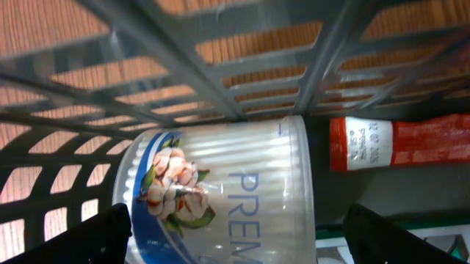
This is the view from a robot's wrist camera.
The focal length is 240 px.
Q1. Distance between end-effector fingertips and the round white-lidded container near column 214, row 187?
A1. 15 mm.

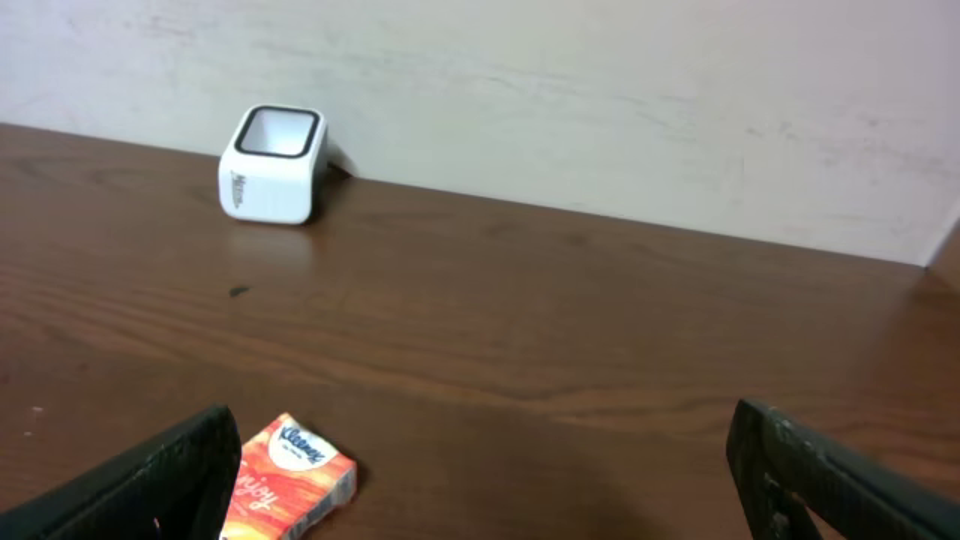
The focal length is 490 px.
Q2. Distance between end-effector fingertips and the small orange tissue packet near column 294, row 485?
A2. 162 mm.

